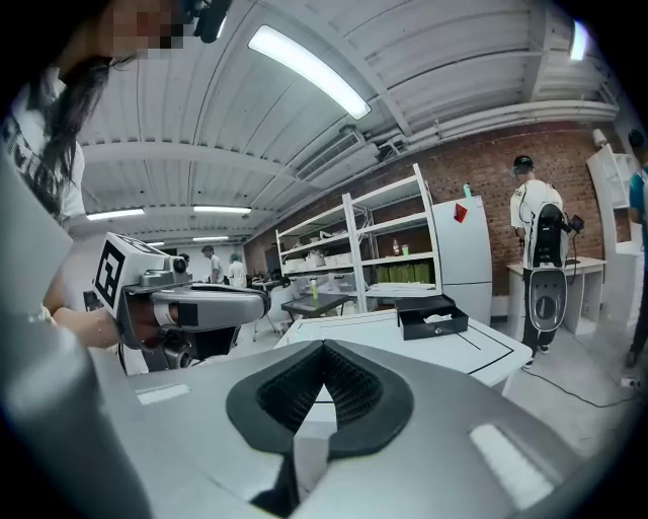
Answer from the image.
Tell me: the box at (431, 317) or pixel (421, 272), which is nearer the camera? Going with the box at (431, 317).
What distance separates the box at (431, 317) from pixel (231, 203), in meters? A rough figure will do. Close to 4.43 m.
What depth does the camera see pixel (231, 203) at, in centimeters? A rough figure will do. 347 cm, roughly.
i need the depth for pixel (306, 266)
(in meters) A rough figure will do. Estimated at 3.02 m.
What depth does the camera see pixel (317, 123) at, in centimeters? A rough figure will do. Its depth is about 166 cm.
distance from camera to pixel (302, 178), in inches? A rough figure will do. The depth is 102 in.
